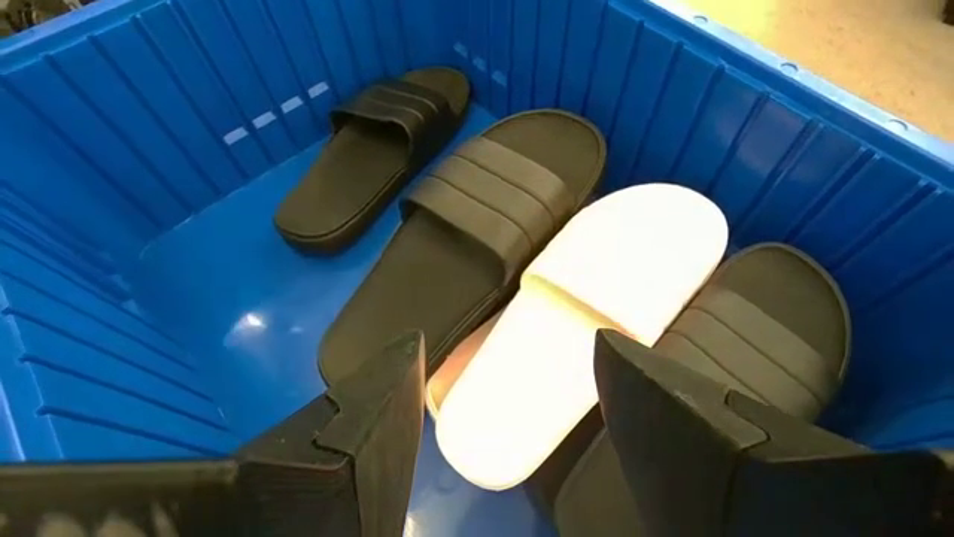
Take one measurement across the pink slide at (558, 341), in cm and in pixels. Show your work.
Real span ~ 24.9 cm
Endpoints: (450, 464), (691, 191)
Span in the image = sqrt((691 - 450)**2 + (464 - 191)**2) = 364 px
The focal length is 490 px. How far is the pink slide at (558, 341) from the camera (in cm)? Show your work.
Depth = focal length * real span / span in the image = 490 * 24.9 / 364 = 33.5 cm
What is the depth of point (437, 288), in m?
0.361
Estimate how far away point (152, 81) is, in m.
0.390
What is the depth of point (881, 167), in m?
0.262
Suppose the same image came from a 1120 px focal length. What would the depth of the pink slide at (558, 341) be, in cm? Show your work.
Depth = focal length * real span / span in the image = 1120 * 24.9 / 364 = 76.6 cm
